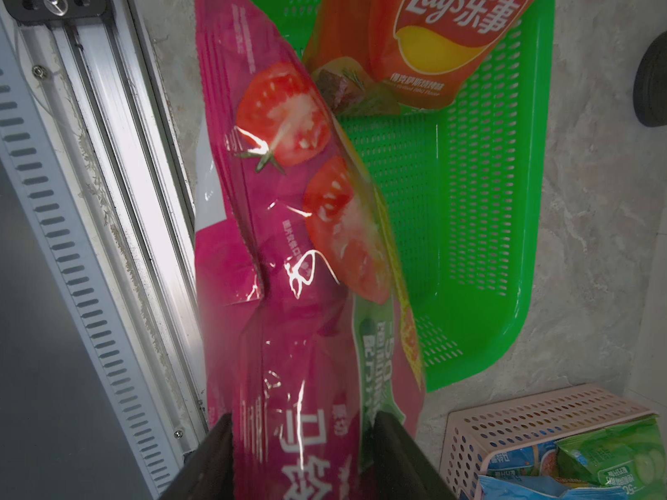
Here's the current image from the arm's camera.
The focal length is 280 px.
> right shift needed to reach the green basket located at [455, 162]? Return a boolean.
True
> Is the green basket still farther away than 65 centimetres along the line the tool tip is pointing? Return a boolean.
False
> Homework: in the wrist camera image, how far above or below the gripper axis is the green basket? No need to be exact. Tell me briefly.
Looks like 4 centimetres up.
